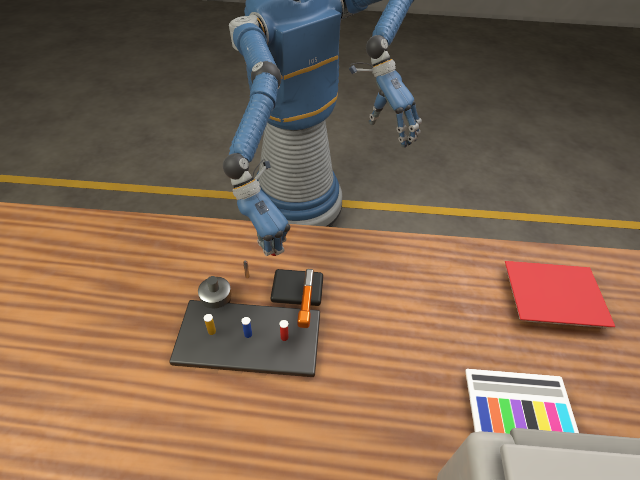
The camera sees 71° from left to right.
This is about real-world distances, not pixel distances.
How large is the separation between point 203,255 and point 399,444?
96.0 centimetres

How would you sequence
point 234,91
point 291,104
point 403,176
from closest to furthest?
point 291,104
point 403,176
point 234,91

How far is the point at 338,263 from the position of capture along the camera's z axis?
1704mm

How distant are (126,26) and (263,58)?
13.148ft

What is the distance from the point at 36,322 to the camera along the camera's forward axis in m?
1.490

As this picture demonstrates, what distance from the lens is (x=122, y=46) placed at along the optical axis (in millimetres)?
4445

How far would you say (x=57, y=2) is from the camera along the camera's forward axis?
5126 mm

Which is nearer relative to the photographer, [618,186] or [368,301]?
[368,301]

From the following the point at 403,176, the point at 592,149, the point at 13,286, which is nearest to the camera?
the point at 13,286

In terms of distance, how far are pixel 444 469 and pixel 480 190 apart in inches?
93.62

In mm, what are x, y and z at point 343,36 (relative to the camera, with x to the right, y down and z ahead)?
(252, -2179, 4770)

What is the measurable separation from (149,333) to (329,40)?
5.038ft

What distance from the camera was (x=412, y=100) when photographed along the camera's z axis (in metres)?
1.678

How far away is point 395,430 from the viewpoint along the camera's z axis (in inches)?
50.85

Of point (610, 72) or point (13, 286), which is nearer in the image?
point (13, 286)

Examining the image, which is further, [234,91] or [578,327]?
[234,91]

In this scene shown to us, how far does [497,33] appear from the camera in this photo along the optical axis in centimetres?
495.4

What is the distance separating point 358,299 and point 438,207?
1621mm

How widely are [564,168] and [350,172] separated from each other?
1.623 m

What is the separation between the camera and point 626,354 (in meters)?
1.483

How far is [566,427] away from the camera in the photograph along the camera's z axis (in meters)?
1.286

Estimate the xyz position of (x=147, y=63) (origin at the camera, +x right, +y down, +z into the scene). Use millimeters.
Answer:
(-1637, -1675, 4229)

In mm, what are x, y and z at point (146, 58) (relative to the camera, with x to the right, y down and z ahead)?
(-1672, -1750, 4294)
